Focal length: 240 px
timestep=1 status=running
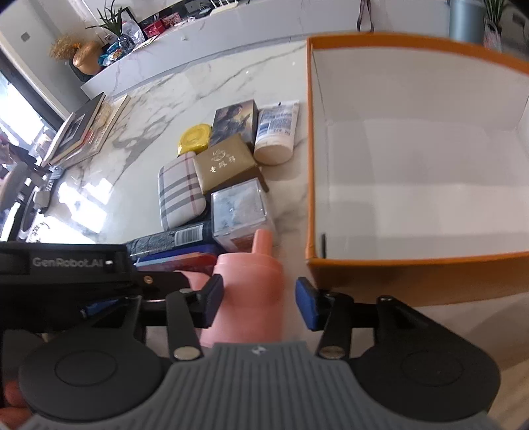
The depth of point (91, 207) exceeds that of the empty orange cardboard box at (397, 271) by 0.28 m.
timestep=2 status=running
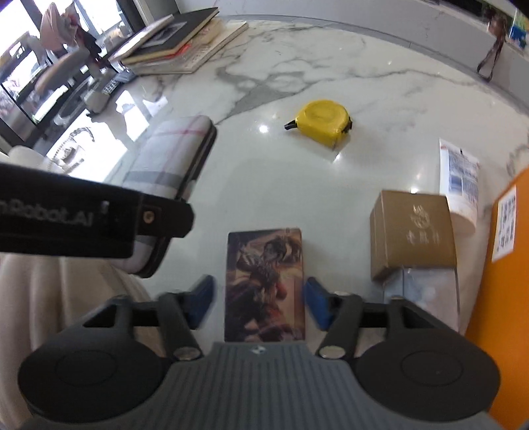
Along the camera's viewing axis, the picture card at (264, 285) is 0.13 m out.
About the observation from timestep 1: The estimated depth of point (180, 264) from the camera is 0.21 m.
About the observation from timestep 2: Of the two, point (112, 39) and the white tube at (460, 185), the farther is point (112, 39).
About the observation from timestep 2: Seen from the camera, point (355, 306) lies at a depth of 0.08 m.
